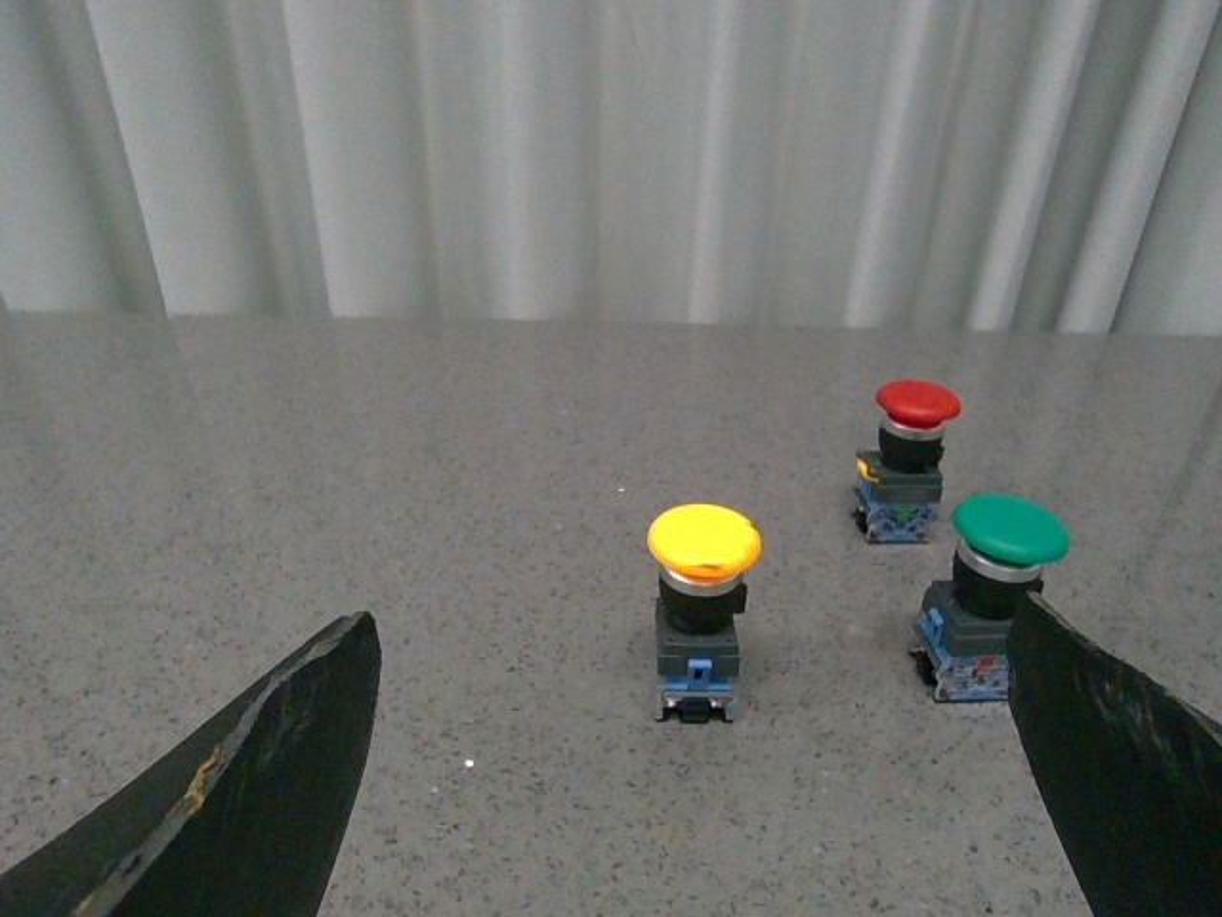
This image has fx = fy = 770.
The green button seen at (1012, 530) lies, in relation to the yellow cap seen at (707, 543), on the right side of it in the image.
The yellow cap seen at (707, 543), compared to the red button seen at (913, 402), appears on the left side in the image.
The yellow cap seen at (707, 543) is the target; the vertical direction the red button seen at (913, 402) needs to travel in the image is down.
